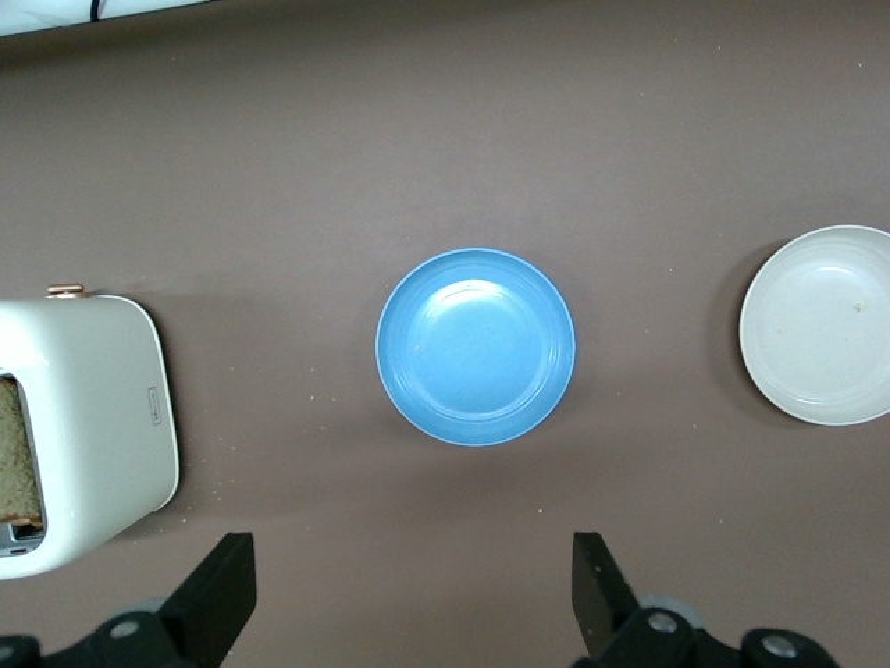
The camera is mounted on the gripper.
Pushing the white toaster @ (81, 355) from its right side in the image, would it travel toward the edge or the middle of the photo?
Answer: the edge
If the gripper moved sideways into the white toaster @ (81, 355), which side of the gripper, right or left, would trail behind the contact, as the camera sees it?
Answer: right
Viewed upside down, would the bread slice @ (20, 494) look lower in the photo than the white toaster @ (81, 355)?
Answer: no
